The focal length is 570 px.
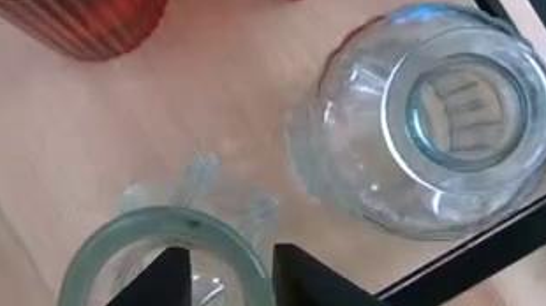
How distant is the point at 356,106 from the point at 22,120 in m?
0.134

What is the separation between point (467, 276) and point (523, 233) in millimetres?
22

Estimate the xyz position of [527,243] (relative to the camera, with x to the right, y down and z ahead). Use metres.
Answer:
(0.079, 0.029, 0.195)

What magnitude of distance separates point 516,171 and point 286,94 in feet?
0.319

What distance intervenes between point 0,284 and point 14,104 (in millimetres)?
189

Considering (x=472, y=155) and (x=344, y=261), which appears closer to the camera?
(x=472, y=155)

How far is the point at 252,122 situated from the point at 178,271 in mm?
134

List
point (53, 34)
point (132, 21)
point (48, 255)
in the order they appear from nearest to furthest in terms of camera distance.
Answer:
point (53, 34)
point (132, 21)
point (48, 255)

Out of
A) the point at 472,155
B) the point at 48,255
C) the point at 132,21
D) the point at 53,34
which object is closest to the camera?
the point at 472,155

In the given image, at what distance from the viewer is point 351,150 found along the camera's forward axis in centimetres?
15.9

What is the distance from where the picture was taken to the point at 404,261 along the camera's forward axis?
22.4 centimetres

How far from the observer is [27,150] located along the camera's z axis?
0.214 m

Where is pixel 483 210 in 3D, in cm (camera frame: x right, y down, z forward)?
(5.1, 1.4, 15.1)

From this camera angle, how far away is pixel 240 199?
219mm

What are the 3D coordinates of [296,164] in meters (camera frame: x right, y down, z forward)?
(0.008, 0.004, 0.221)

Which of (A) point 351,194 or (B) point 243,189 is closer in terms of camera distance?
(A) point 351,194

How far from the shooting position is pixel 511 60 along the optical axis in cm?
14.6

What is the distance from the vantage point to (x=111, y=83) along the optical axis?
0.714 ft

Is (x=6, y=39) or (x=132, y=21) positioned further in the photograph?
(x=6, y=39)

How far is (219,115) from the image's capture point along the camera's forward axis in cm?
22.1

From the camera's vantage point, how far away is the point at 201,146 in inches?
8.65

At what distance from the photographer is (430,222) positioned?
0.155 metres
